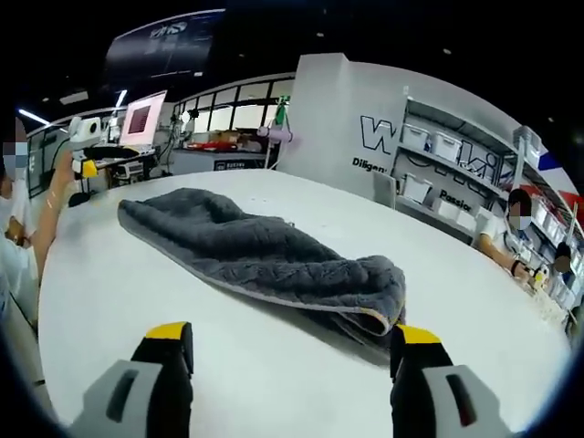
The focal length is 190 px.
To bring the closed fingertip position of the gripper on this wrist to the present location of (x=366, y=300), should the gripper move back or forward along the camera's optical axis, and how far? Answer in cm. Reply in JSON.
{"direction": "forward", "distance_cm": 4.0}

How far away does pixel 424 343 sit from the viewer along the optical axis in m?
0.07

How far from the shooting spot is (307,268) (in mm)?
196

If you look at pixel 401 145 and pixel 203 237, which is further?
pixel 401 145

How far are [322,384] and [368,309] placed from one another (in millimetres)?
81

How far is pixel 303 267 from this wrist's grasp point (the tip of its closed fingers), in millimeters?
74

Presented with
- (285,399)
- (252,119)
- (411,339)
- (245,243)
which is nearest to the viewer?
(411,339)

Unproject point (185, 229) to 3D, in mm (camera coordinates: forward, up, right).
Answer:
(279, 11, -175)

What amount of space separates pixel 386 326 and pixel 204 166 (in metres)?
2.52

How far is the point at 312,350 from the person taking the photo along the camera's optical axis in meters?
0.17

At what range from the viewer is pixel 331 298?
0.608 feet

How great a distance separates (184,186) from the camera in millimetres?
594

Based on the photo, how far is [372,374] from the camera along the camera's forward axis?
0.14 metres

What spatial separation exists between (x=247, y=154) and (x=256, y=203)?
2.13 meters

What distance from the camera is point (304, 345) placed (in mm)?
172

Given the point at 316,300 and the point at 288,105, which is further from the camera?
the point at 288,105

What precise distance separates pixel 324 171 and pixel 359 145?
2.062 feet

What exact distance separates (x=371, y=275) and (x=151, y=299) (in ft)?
0.82

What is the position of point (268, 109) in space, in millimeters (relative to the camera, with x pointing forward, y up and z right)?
(3156, 2497, -471)

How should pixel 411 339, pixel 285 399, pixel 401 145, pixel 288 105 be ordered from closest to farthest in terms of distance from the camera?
pixel 411 339, pixel 285 399, pixel 401 145, pixel 288 105

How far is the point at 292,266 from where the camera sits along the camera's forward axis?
0.673 feet

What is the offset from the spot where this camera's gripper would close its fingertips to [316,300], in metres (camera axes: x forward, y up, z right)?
(0.063, -0.012, 0.013)

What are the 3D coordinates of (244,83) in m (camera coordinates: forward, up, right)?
(3.170, 3.395, -1.080)

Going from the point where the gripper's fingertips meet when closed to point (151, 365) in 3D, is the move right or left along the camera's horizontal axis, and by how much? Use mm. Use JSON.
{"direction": "left", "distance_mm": 82}

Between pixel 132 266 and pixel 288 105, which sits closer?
pixel 132 266

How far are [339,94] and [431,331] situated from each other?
114.13 inches

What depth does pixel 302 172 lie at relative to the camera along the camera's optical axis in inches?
108.50
